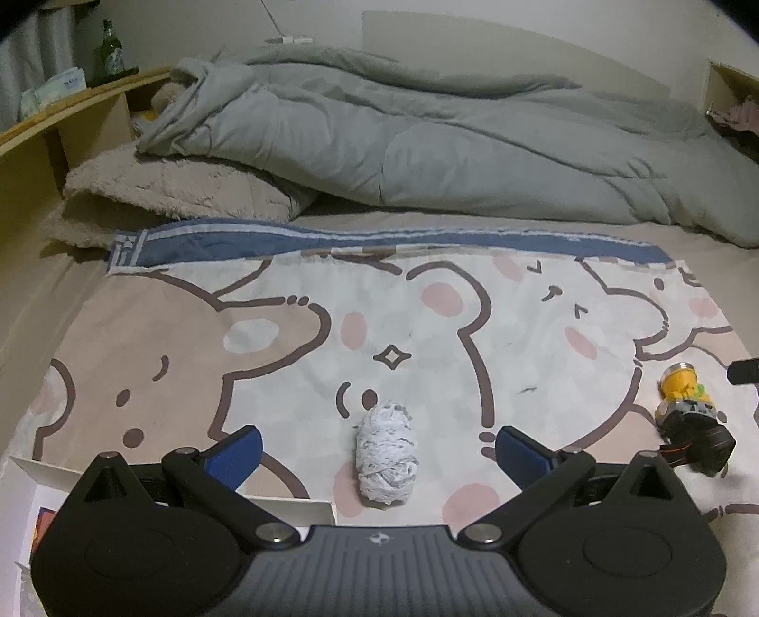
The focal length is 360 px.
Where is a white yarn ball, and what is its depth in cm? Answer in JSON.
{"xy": [387, 468], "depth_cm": 24.4}
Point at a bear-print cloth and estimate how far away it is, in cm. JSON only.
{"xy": [427, 332], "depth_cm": 37.1}
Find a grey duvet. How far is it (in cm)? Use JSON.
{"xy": [427, 143], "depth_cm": 54.9}
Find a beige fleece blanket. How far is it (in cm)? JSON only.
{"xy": [166, 200], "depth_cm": 42.4}
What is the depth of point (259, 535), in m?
0.06
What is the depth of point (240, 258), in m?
0.44
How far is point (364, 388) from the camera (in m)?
0.33
